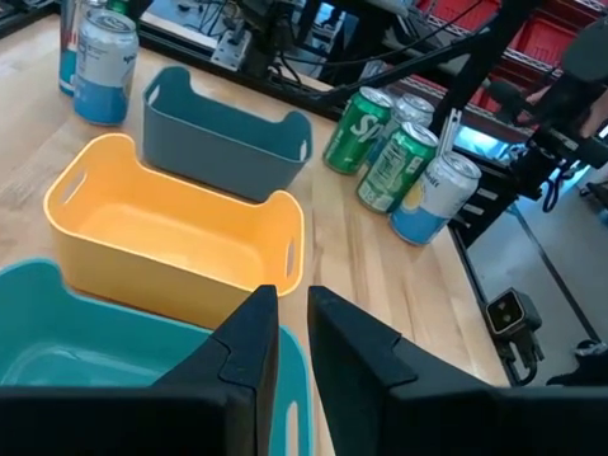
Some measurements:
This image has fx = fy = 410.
The green can @ column 366, row 116 and the blue-and-silver soda can @ column 107, row 42: which is further from the camera? Answer: The green can.
Measure longest side of the green can @ column 366, row 116. A rough figure will do. Answer: 133 mm.
Tell me the width of the green can @ column 366, row 116 in the real world. A rough figure will do. Answer: 59 mm.
